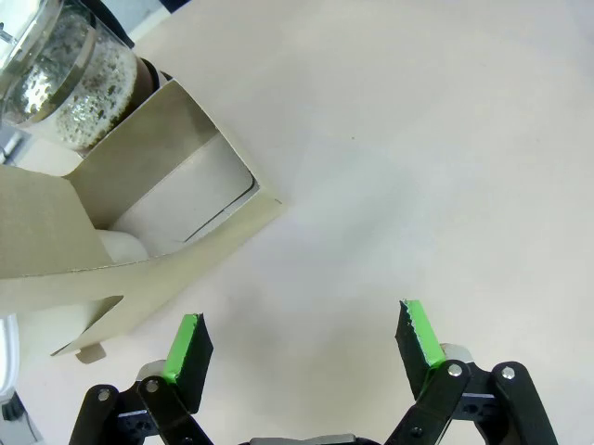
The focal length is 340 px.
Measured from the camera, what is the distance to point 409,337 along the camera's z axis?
0.382ft

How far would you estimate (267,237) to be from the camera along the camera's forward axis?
0.804 feet

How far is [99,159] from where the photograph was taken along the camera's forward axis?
200 millimetres

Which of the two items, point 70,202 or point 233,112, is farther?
point 233,112

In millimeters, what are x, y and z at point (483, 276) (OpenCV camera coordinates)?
(137, 36, 221)

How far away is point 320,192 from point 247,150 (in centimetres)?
6.5

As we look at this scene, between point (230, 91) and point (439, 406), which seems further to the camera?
point (230, 91)

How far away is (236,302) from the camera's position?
245 mm

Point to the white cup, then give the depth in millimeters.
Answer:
(120, 246), 226 millimeters

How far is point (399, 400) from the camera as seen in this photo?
0.223m

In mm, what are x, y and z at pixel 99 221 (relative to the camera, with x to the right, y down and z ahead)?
(-164, -5, 247)

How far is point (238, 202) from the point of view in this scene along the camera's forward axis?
24.9 cm

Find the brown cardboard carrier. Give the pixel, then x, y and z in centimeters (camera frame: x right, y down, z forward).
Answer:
(138, 195), at (-13.0, -2.7, 25.5)

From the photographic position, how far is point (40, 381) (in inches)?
10.57

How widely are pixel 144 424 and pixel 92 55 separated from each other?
0.187 m

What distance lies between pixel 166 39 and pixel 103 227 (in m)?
0.186

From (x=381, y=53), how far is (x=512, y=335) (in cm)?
24.7

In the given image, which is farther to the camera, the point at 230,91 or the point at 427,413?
the point at 230,91

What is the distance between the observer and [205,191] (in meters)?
0.253

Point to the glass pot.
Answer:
(56, 56)
